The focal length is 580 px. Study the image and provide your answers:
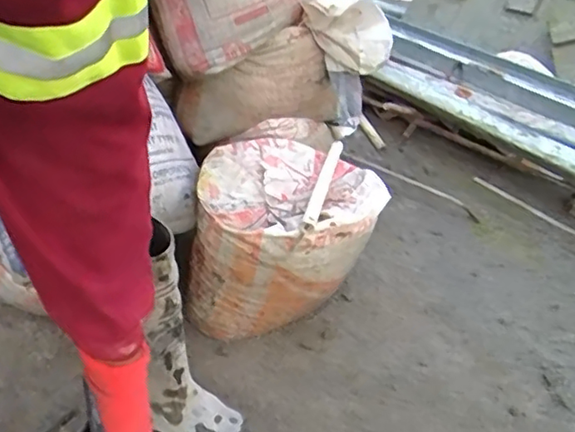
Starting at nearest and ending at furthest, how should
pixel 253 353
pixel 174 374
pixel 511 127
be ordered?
pixel 174 374 → pixel 253 353 → pixel 511 127

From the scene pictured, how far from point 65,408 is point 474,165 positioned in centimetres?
107.4

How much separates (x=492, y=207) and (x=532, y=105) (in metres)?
0.363

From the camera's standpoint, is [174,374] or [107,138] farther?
[174,374]

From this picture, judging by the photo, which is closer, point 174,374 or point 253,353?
point 174,374

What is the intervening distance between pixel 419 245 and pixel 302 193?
0.400 metres

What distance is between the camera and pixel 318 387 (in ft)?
3.009

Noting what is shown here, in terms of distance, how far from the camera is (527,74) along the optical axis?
1.585 m

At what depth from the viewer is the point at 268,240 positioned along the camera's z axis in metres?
0.827

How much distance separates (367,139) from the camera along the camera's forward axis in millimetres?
1530

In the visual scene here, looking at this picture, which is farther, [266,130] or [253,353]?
[266,130]

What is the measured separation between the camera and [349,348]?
98.6 cm

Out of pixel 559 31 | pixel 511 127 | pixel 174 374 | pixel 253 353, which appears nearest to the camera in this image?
pixel 174 374

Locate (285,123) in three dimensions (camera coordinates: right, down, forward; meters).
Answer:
(-0.004, -0.180, 1.122)

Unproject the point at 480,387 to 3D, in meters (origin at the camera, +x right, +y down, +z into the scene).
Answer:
(0.314, 0.279, 0.935)

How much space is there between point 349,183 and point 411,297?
269mm

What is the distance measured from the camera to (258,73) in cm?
104.1

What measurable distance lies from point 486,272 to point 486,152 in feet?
1.311

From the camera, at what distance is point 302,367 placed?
0.943m

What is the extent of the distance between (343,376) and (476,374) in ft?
0.732

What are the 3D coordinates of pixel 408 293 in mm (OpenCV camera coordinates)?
(229, 147, 1093)

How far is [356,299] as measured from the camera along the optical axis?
1.078m

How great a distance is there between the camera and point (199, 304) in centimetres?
96.7
